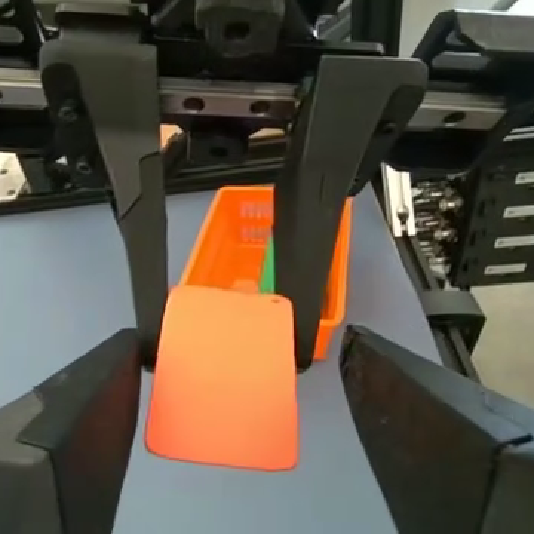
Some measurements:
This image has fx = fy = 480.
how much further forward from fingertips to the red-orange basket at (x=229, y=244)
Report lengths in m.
0.319
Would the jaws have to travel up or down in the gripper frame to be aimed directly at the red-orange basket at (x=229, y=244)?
down
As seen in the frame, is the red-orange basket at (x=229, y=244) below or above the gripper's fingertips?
above
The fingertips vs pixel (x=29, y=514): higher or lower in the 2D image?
higher
